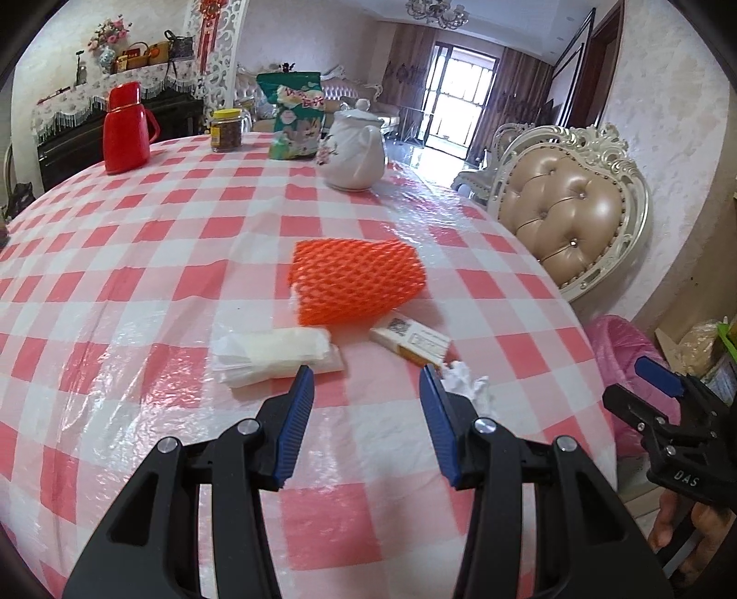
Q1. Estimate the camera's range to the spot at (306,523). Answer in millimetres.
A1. 133 millimetres

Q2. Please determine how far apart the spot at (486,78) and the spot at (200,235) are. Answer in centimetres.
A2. 572.8 centimetres

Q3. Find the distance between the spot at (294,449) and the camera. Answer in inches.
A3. 3.2 inches

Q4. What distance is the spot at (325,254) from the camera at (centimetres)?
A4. 22.1 centimetres

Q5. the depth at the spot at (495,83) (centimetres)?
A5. 343.6 centimetres

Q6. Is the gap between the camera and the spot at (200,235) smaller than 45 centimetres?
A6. Yes

